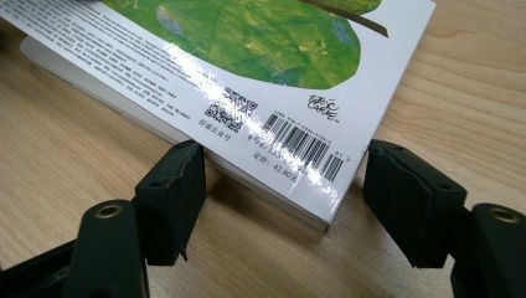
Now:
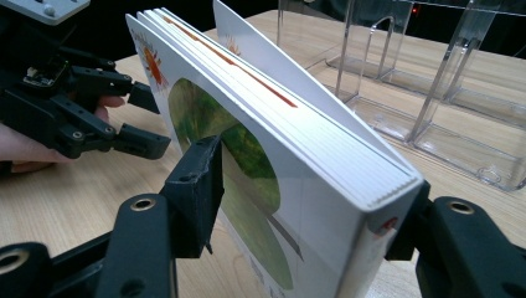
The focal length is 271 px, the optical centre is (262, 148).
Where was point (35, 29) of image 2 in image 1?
out of view
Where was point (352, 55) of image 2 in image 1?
out of view
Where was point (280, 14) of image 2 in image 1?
out of view
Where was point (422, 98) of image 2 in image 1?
out of view
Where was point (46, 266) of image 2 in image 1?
on the gripper
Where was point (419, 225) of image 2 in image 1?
on the gripper
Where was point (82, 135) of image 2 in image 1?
moved
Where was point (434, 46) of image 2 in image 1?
out of view
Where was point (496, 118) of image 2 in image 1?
out of view
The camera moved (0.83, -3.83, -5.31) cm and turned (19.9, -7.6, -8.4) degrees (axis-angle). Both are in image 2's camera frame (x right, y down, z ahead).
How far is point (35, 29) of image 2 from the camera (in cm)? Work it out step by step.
In image 1: out of view, so can't triangulate
Estimated depth ≈ 17.4 cm
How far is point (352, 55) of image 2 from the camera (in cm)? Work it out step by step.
In image 1: out of view, so can't triangulate
Estimated depth ≈ 25.7 cm
